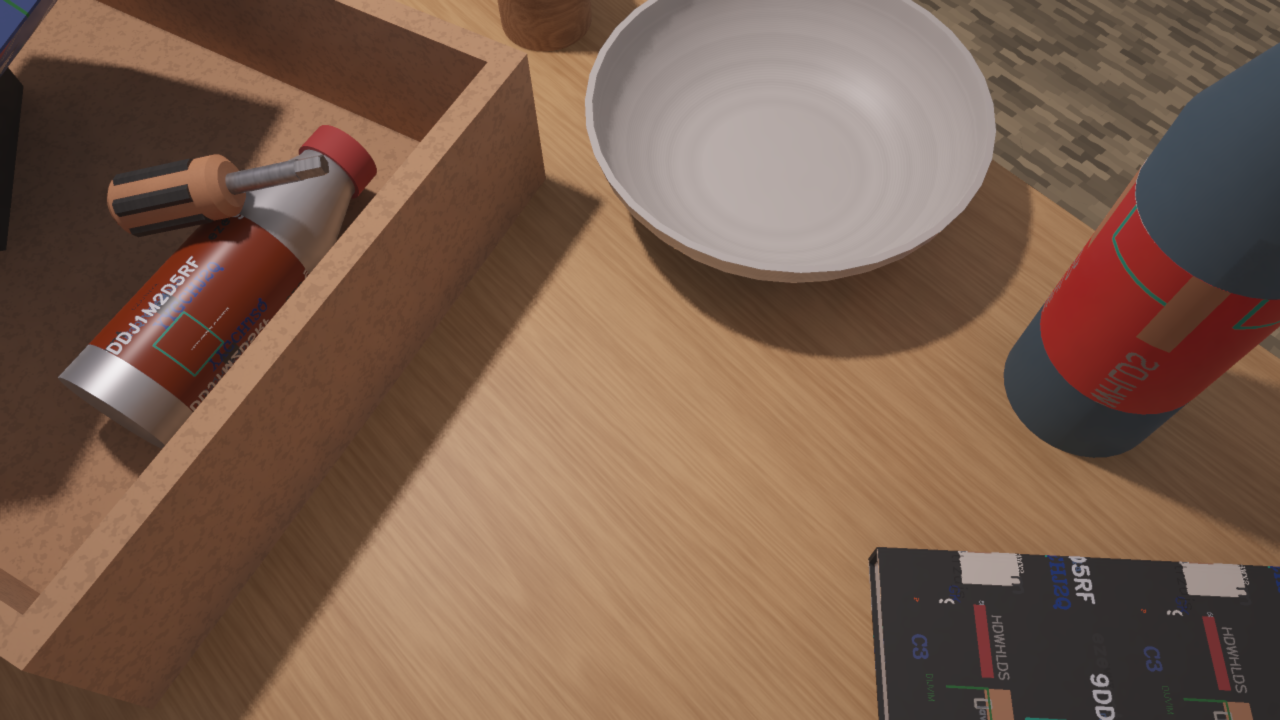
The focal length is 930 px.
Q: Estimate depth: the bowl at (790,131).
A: 0.430 m.
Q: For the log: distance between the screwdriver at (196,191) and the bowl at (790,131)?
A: 0.253 m.
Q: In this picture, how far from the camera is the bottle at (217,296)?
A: 0.343 m.
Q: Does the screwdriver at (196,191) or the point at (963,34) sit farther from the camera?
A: The point at (963,34).
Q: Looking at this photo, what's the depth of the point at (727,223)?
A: 0.405 m.
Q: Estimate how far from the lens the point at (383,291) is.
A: 0.336 m.
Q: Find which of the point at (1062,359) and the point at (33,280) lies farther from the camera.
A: The point at (33,280).
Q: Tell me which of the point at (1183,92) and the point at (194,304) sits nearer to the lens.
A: The point at (194,304).
